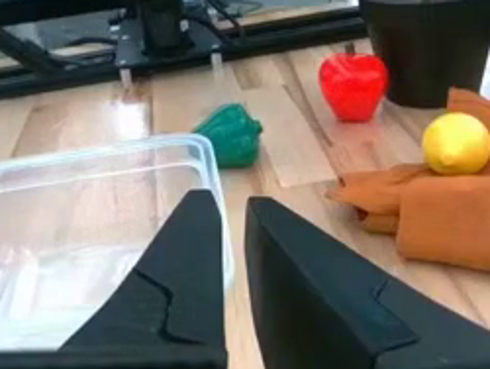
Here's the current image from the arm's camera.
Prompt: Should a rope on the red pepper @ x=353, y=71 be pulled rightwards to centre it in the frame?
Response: No

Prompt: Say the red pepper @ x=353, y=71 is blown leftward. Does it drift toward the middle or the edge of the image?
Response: The middle

